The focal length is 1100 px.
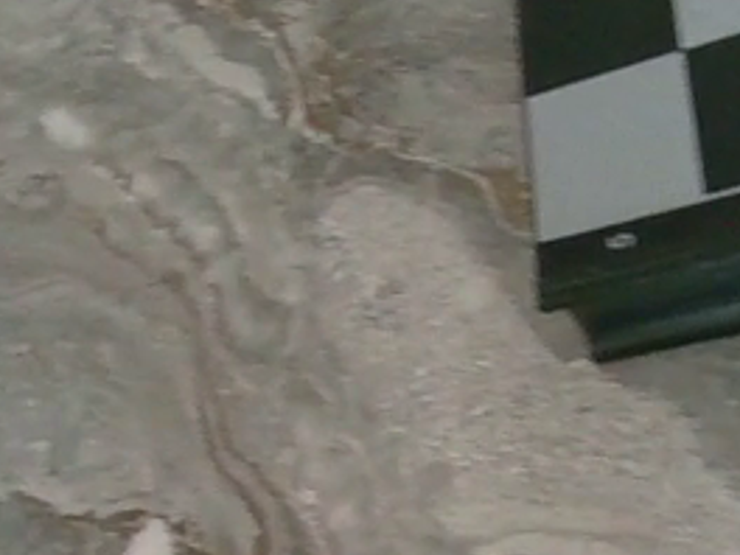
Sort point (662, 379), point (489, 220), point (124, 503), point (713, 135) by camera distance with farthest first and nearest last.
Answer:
point (124, 503) > point (489, 220) > point (662, 379) > point (713, 135)

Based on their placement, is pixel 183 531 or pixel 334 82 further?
pixel 334 82

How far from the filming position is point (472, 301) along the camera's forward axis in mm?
313

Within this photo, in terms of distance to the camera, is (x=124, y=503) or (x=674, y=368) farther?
(x=124, y=503)

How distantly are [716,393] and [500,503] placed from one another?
6.2cm

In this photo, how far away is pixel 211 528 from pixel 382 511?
59 millimetres

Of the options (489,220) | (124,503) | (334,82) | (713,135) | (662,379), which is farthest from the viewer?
(334,82)

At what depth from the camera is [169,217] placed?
1.269ft

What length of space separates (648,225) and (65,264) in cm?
23.4

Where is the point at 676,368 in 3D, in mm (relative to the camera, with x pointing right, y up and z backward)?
(78, -23, -274)

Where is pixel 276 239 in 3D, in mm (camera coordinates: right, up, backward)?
(-30, 12, -358)

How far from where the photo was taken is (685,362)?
27.4 centimetres

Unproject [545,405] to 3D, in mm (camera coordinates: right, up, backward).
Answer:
(47, -34, -288)

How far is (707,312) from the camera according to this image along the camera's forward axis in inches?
10.41

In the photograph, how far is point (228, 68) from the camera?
1.315ft

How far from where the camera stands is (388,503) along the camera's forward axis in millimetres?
300

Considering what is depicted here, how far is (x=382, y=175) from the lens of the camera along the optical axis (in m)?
0.347

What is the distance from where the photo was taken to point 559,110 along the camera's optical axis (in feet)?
0.893

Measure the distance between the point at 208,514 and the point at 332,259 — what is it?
87 mm

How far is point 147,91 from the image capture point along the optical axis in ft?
1.372

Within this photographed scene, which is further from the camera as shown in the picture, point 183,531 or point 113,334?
point 113,334

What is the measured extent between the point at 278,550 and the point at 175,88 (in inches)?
7.19

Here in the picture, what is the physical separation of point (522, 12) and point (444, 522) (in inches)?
5.34
